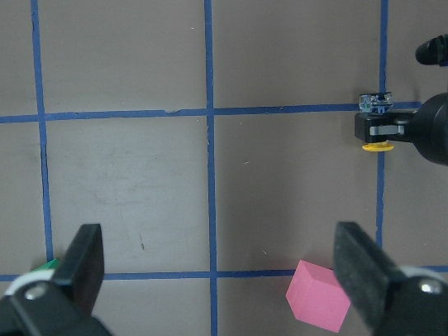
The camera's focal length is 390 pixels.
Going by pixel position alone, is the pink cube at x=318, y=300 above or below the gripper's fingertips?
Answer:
The pink cube at x=318, y=300 appears below the gripper's fingertips in the photo.
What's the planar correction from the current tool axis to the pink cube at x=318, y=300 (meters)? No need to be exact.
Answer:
You'd move 0.15 m to the right and 0.24 m down.
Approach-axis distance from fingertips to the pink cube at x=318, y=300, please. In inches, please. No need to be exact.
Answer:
12 in ahead.
